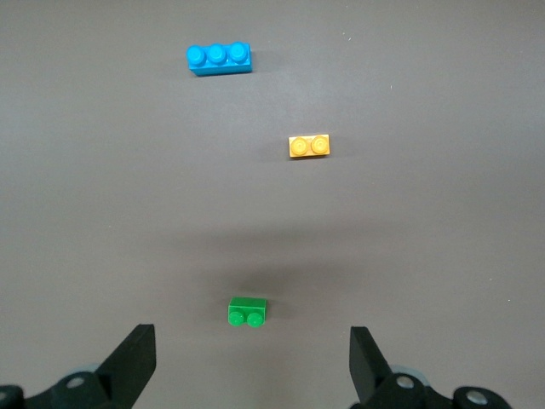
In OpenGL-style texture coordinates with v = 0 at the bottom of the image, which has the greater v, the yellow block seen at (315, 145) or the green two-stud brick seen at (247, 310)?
the yellow block
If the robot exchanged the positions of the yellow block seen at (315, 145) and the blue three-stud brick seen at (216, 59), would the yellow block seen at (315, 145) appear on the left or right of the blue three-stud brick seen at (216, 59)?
left
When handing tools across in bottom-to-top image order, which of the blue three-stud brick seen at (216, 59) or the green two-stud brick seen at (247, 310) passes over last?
the blue three-stud brick
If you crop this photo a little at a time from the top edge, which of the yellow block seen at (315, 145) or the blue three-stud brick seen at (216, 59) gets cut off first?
the blue three-stud brick
